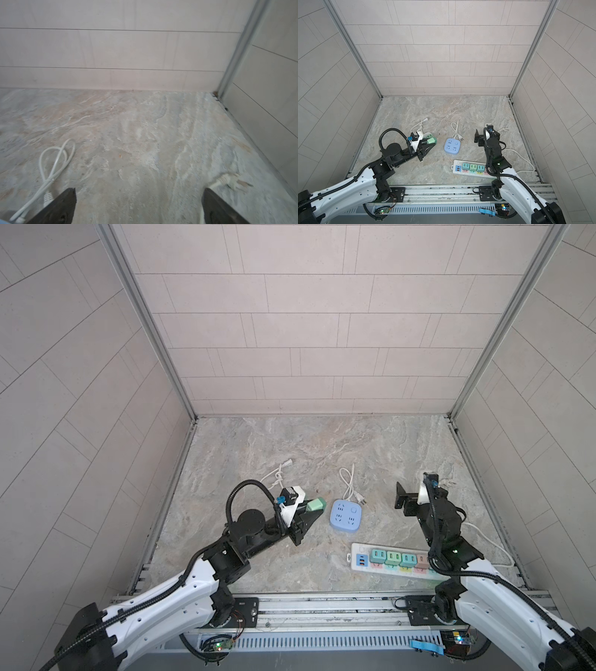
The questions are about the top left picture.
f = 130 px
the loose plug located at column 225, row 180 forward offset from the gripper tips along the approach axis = 5 in
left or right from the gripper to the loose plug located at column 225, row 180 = right
